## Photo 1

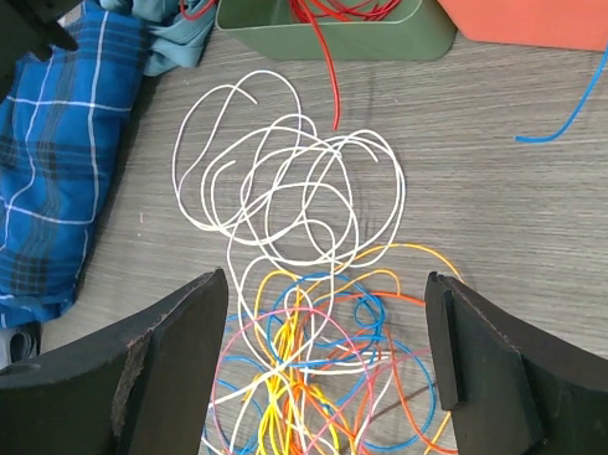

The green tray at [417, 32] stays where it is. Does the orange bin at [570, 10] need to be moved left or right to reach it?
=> left
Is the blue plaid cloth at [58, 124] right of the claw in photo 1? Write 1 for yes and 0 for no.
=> 0
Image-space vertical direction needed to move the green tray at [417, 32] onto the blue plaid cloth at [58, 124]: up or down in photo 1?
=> down
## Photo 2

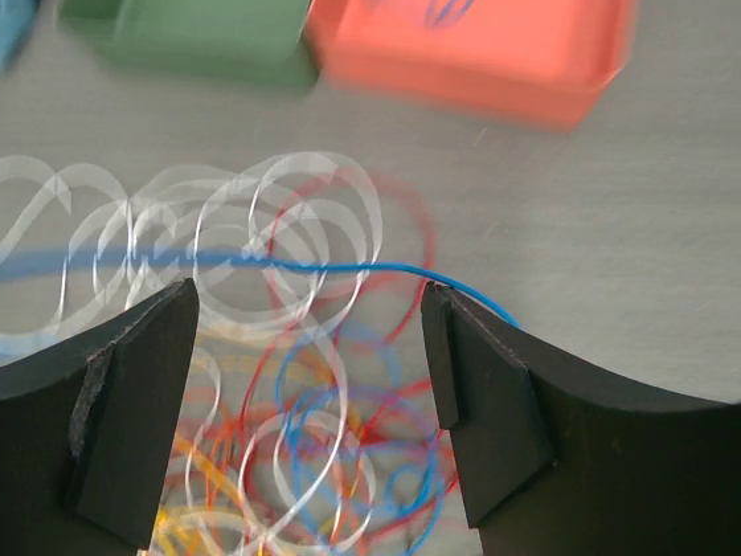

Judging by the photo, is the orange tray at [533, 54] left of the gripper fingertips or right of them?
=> right
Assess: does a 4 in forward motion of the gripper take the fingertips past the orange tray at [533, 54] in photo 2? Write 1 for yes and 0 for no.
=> 0
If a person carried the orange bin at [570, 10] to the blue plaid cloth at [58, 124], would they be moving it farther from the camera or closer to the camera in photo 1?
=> farther
